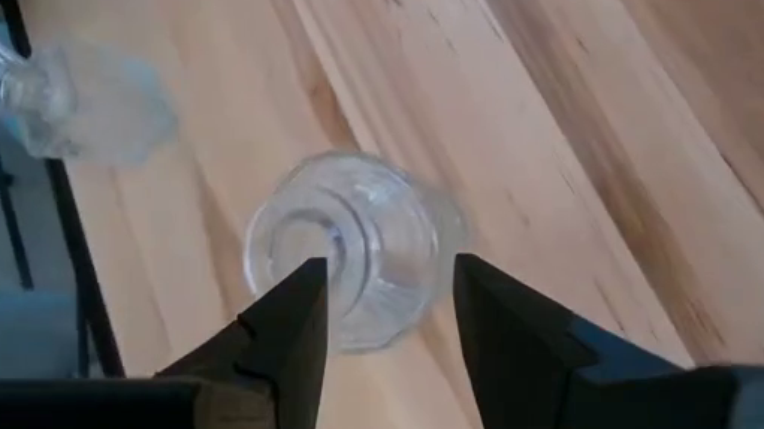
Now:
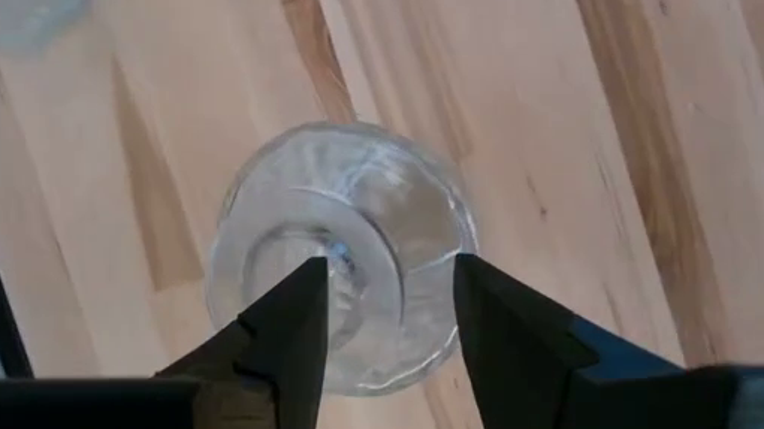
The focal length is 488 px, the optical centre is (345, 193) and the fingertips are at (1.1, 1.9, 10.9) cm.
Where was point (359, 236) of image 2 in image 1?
[355, 228]
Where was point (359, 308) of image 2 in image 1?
[354, 284]
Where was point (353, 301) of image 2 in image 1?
[349, 279]
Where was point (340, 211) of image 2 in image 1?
[341, 207]
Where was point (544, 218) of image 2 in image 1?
[528, 226]
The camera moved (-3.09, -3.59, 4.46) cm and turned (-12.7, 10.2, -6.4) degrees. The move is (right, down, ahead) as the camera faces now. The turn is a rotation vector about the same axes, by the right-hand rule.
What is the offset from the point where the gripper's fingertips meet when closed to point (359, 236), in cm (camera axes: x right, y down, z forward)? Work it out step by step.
In image 1: (355, 228)
Lens distortion: small
Corrected for the turn = (355, 228) rotated by (12.7, -10.2, 6.4) degrees = (269, 115)
Parallax in y = 115 − 236 = -121 px
Pixels from centre = 115 − 193 = -78 px
Depth = (focal length × move down − pixels from centre × move ahead) / parallax = (488 × (-3.59) − (-78) × 4.46) / (-121) = (-1751.92 − (-347.88)) / (-121) = -1404.04 / (-121) = 11.6 cm
Right of the camera = (x − centre x) × depth / focal length = (359 − 345) × 11.6 / 488 = 0.3 cm
Down from the camera = (y − centre y) × depth / focal length = (236 − 193) × 11.6 / 488 = 1.0 cm
Offset = (right, down, depth) − fingertips = (0.3, 1.0, 11.6) − (1.1, 1.9, 10.9) = (-0.8, -0.9, 0.7) cm
Between the fingers? maybe
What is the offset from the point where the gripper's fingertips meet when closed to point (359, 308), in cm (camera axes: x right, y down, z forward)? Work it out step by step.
In image 1: (354, 284)
Lens distortion: small
Corrected for the turn = (354, 284) rotated by (12.7, -10.2, 6.4) degrees = (263, 171)
Parallax in y = 171 − 308 = -137 px
Pixels from centre = 171 − 193 = -22 px
Depth = (focal length × move down − pixels from centre × move ahead) / parallax = (488 × (-3.59) − (-22) × 4.46) / (-137) = (-1751.92 − (-98.12)) / (-137) = -1653.8 / (-137) = 12.1 cm
Right of the camera = (x − centre x) × depth / focal length = (359 − 345) × 12.1 / 488 = 0.3 cm
Down from the camera = (y − centre y) × depth / focal length = (308 − 193) × 12.1 / 488 = 2.9 cm
Offset = (right, down, depth) − fingertips = (0.3, 2.9, 12.1) − (1.1, 1.9, 10.9) = (-0.8, 1.0, 1.2) cm
Between the fingers? maybe
